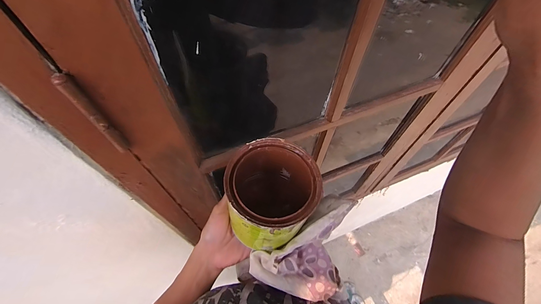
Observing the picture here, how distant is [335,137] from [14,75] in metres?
2.65

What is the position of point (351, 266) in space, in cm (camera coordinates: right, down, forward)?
(58.5, 83.2, 183.1)

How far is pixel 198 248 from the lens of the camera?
36.7 cm

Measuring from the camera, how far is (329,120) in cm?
44.1

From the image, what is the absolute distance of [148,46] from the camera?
0.22m

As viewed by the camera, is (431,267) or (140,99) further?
(431,267)

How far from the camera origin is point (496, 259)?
25.3 cm

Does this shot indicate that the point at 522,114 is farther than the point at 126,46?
No

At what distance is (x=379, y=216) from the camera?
6.252 feet

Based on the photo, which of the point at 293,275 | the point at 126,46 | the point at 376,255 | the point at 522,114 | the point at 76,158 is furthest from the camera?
the point at 376,255

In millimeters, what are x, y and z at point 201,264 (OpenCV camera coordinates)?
(-99, 161, 363)

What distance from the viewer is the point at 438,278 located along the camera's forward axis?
0.27 m

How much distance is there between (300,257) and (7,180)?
0.34 m

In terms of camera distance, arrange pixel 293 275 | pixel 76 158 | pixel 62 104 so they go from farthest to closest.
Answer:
pixel 293 275, pixel 76 158, pixel 62 104

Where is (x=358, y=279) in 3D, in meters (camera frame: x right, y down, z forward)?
(0.616, 0.898, 1.775)

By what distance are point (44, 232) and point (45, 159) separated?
0.18m

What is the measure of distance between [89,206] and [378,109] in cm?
230.1

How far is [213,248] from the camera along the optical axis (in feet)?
1.16

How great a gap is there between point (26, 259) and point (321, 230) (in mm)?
475

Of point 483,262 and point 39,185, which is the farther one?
point 39,185

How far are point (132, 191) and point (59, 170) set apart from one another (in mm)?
111

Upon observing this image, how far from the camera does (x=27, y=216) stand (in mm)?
323

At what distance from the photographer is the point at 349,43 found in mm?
313
